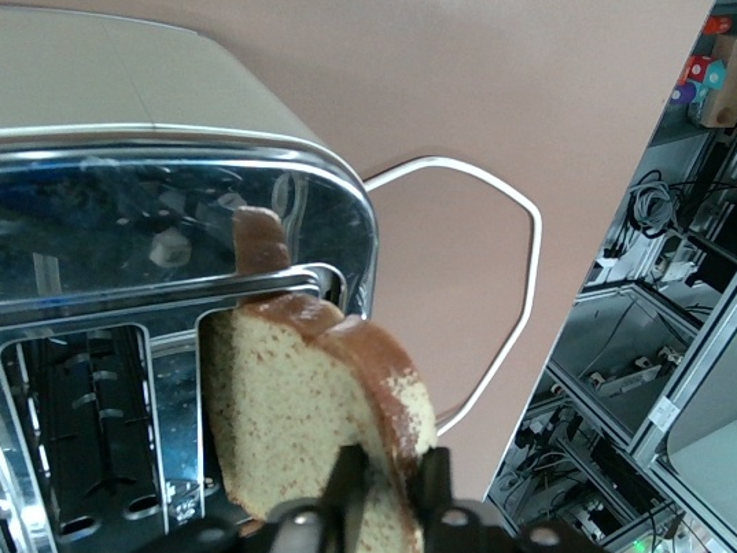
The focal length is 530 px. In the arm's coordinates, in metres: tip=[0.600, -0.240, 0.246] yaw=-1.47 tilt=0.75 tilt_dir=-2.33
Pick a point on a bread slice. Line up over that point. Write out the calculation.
Bread slice: at (312, 412)
Spot straight below the gripper: (198, 174)
Offset right in the image ≈ -0.014 m (measured in the arm's xy plane; from this camera angle, the point appears right of the landing spot)
Offset up in the image ≈ 0.010 m (measured in the arm's xy plane; from this camera angle, the point appears below the landing spot)
Image right, in the arm's axes = (cos(yaw), sin(yaw)) = (cos(-1.47), sin(-1.47)) = (0.101, -0.995)
Image up, in the arm's axes = (-sin(yaw), cos(yaw)) = (0.995, 0.101)
Move = offset right × image right + offset up × image up = -0.014 × (0.101, -0.995) + 0.010 × (0.995, 0.101) = (0.009, 0.015) m
New position = tip + move = (0.600, -0.240) + (0.009, 0.015) = (0.609, -0.225) m
Length of the move = √(0.009² + 0.015²) = 0.017 m
Lined up to begin with (within 0.02 m)? 0.017 < 0.02, so yes
